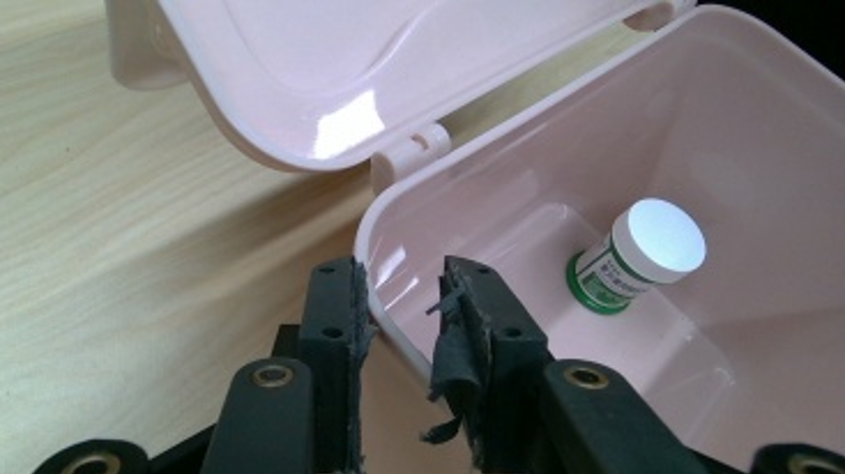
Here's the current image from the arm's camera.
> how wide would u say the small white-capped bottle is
0.03 metres
